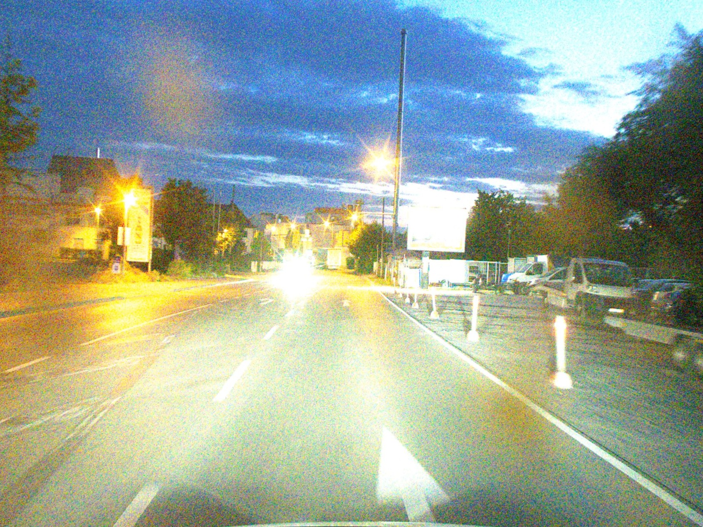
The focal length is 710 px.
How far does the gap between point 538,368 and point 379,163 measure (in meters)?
53.1

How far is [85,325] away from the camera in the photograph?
1564 cm

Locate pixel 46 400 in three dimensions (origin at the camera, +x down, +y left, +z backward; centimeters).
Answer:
(139, 323, -744)

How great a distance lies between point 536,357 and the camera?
12248 mm

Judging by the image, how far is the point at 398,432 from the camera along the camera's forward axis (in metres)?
6.38

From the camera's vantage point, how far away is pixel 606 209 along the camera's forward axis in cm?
2427

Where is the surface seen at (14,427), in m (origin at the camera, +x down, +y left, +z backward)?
(1.39, 2.98, -6.20)

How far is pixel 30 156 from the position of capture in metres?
23.4

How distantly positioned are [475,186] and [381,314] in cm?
5958

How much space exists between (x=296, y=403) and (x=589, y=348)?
8347 millimetres

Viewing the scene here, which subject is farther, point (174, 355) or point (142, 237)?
point (142, 237)

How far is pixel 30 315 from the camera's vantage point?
17795mm

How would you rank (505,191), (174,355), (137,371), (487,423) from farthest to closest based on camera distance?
(505,191) → (174,355) → (137,371) → (487,423)

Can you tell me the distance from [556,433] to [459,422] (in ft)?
2.98

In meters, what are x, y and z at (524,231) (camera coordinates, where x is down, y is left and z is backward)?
(-3.02, -16.86, -69.67)

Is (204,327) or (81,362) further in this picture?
(204,327)

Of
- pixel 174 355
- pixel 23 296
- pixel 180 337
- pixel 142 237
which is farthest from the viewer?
pixel 142 237

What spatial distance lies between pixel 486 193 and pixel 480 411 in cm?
7232

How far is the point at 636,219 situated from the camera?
24960 millimetres

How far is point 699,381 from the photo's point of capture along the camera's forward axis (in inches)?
406

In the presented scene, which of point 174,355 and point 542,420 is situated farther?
point 174,355

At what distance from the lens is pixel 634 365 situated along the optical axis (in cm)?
1166

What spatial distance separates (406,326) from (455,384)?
317 inches
